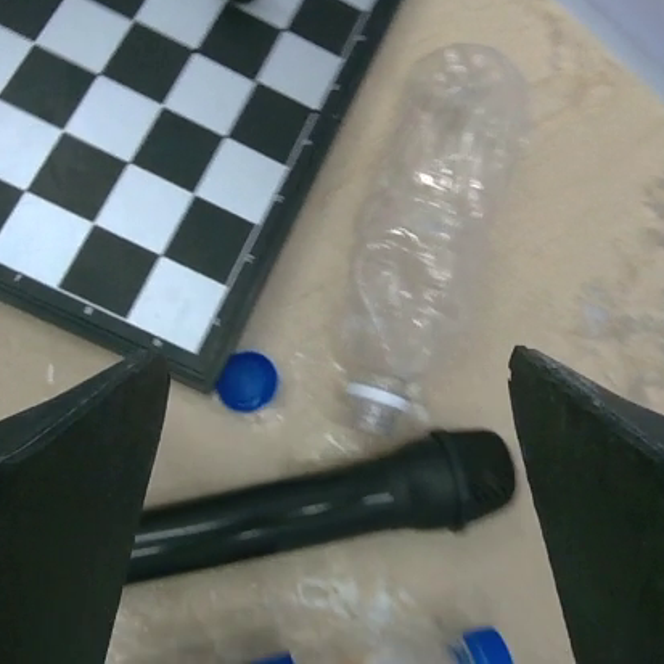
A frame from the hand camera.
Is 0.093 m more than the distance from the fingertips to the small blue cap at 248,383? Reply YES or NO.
NO
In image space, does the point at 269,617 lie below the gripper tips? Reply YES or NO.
YES
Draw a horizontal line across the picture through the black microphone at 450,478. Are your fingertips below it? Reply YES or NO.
NO
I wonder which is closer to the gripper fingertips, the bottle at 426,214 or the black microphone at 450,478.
the black microphone
